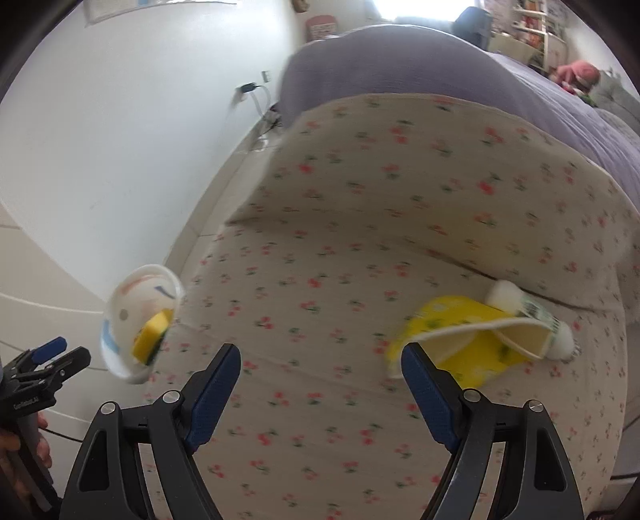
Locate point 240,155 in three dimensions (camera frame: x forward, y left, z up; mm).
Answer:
(1016, 388, 599)

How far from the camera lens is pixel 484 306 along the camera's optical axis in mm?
163

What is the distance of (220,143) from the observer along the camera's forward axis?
867mm

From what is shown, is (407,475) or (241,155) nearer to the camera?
(407,475)

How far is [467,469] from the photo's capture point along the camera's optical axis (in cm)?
4.0

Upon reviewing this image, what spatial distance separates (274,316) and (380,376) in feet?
0.37

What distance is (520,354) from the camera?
0.14m

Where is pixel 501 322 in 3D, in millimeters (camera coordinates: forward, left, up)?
(124, -114, -26)

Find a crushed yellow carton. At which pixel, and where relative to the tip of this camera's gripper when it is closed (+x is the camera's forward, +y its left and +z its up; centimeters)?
(456,340), offset (2.7, -9.6, -0.6)

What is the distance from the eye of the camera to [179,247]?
0.72 m

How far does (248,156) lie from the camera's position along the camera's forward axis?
1064mm

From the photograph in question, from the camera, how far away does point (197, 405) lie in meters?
0.07

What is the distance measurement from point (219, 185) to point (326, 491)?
1030 mm

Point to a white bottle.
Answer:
(528, 311)

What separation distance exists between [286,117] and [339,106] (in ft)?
0.29

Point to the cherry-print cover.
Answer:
(359, 223)

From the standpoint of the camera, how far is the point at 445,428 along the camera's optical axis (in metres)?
0.06

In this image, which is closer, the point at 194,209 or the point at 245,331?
the point at 245,331

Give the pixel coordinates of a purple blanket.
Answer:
[400,68]

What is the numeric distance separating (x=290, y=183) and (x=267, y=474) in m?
0.26

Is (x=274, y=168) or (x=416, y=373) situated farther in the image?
(x=274, y=168)
